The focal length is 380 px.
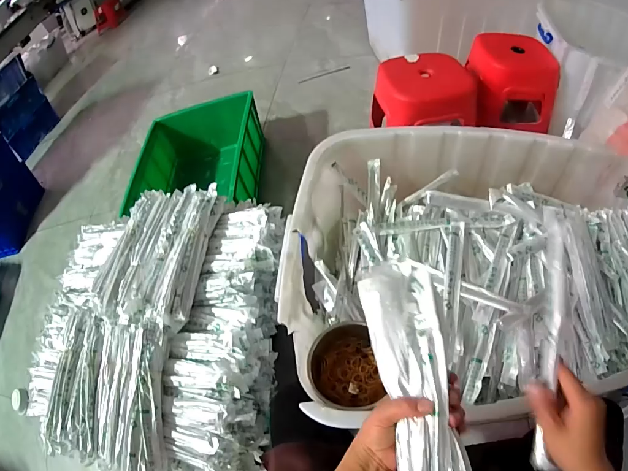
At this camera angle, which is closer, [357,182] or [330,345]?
[330,345]

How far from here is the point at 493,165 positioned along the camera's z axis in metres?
0.715

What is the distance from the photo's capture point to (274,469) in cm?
43.6

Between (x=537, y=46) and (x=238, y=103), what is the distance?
983 millimetres

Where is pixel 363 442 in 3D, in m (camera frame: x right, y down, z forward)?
(0.039, 0.201, 0.328)

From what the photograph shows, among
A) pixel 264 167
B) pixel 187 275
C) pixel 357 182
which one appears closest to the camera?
pixel 187 275

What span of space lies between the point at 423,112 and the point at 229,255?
2.037ft

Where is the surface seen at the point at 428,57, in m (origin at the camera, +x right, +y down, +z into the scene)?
(0.303, -0.545, 1.009)

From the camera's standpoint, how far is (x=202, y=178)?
1.360 metres

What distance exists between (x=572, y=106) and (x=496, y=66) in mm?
295

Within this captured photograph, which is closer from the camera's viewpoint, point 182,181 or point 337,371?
point 337,371

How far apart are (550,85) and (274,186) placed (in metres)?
0.945

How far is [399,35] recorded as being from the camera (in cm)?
127.8

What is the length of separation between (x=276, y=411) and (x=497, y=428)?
589 mm

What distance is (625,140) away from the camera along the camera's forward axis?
689mm

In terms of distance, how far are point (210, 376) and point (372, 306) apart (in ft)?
1.111

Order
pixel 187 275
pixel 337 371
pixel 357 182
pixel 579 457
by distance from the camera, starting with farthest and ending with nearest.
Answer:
pixel 357 182
pixel 187 275
pixel 337 371
pixel 579 457

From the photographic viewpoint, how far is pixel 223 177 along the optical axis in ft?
4.230

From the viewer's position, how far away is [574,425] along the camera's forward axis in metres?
0.238

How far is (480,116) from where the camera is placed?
105.9 centimetres

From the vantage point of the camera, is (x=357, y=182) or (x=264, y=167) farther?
(x=264, y=167)

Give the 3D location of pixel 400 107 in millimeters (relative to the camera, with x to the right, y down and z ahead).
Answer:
(206, -341, 935)

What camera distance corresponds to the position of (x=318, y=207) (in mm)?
694
